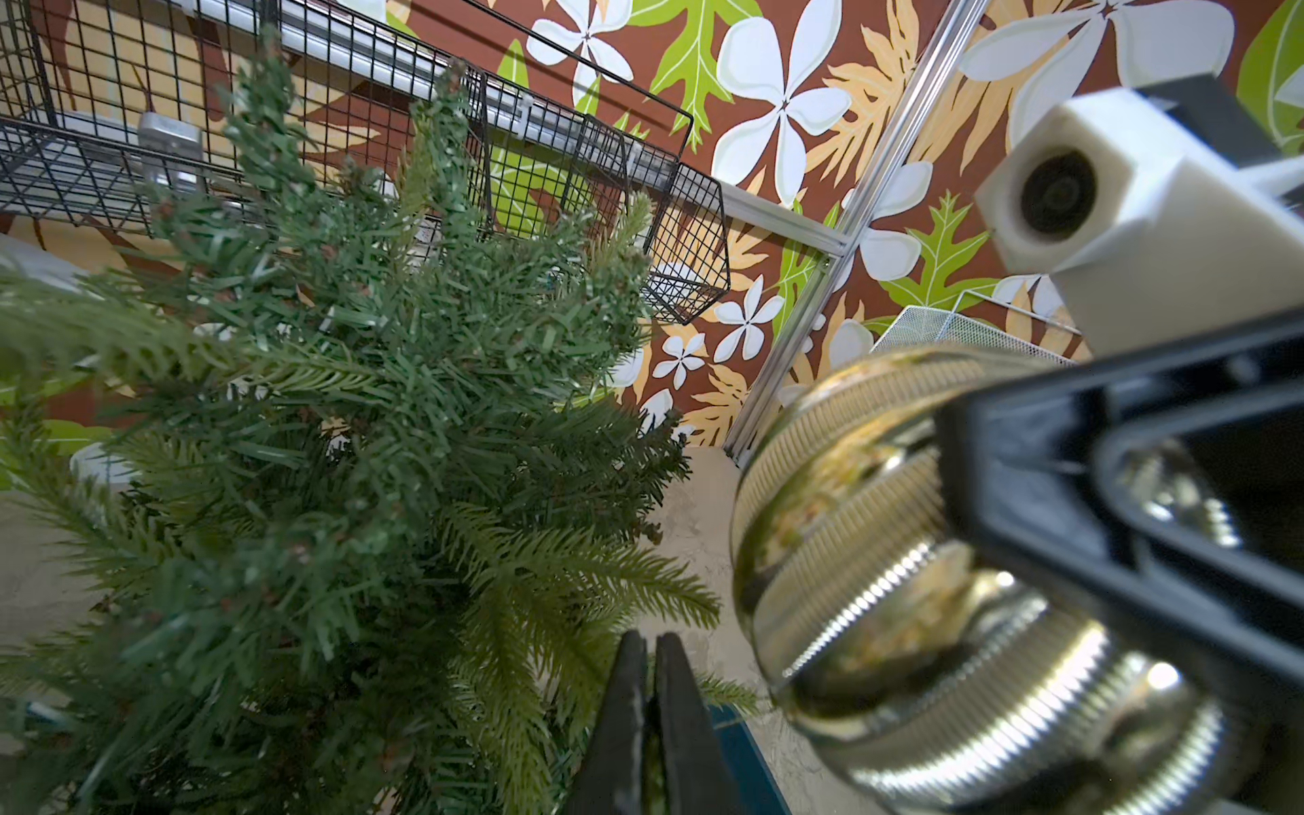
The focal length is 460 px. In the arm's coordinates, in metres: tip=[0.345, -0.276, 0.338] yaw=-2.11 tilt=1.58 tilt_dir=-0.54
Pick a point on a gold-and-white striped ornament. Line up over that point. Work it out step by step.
Gold-and-white striped ornament: pixel (881, 564)
Going straight down, the gripper lands at: (649, 660)
Offset right in the picture ~ 0.012 m
Offset up in the picture ~ -0.020 m (as if seen from straight overhead; perspective puts the point's pixel above the landing spot)
Picture right, in the arm's axes = (cos(yaw), sin(yaw)) = (cos(-2.11), sin(-2.11)) = (-0.513, -0.858)
Picture up, in the arm's axes = (-sin(yaw), cos(yaw)) = (0.858, -0.513)
Move = offset right * picture right + offset up * picture up = 0.012 * (-0.513, -0.858) + (-0.020) * (0.858, -0.513) = (-0.023, 0.000) m
Target = tip + move = (0.345, -0.276) + (-0.023, 0.000) = (0.322, -0.276) m
Distance to move = sqrt((-0.023)**2 + 0.000**2) = 0.023 m
Lined up already (within 0.02 m)? 0.023 >= 0.02, so no
